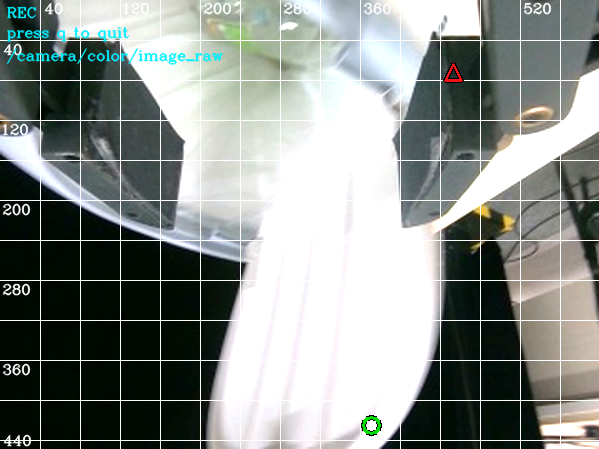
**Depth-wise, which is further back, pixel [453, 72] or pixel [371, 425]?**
pixel [371, 425]

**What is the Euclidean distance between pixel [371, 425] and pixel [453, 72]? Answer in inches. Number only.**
3.7

